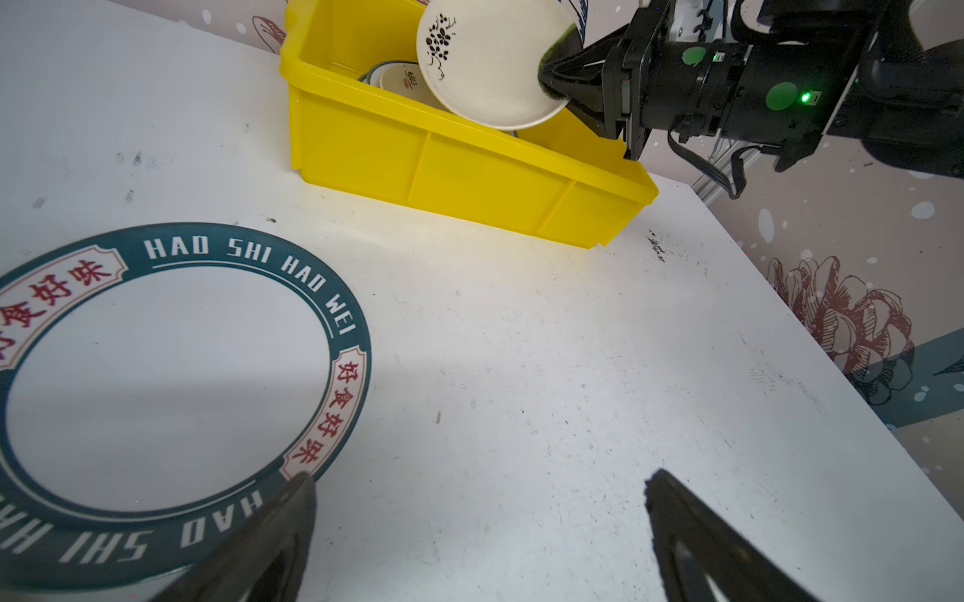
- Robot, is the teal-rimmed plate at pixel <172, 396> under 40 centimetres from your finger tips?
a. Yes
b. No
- a.
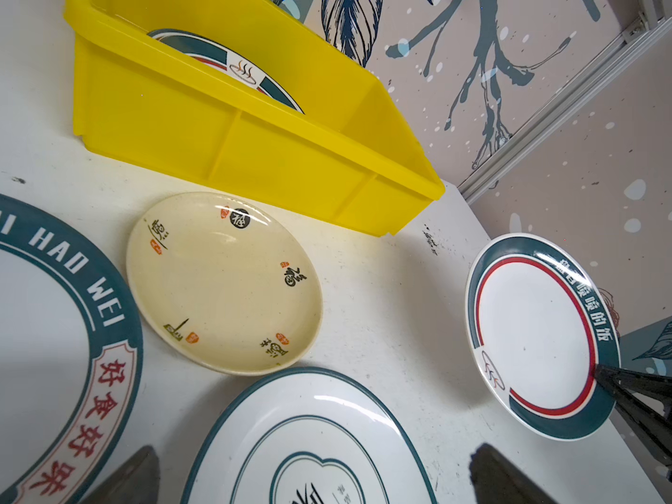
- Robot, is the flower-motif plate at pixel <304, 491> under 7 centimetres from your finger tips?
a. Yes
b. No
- b.
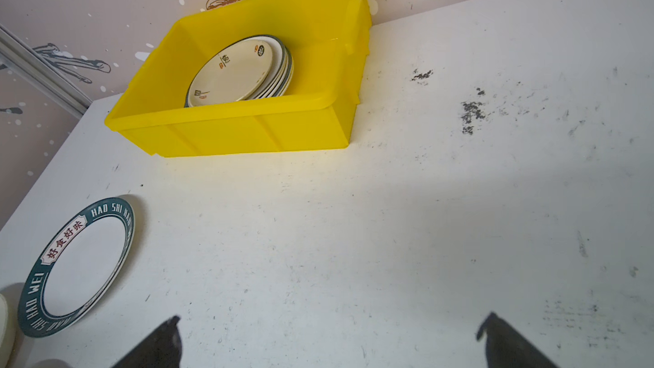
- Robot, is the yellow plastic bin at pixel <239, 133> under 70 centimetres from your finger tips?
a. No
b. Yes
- b.
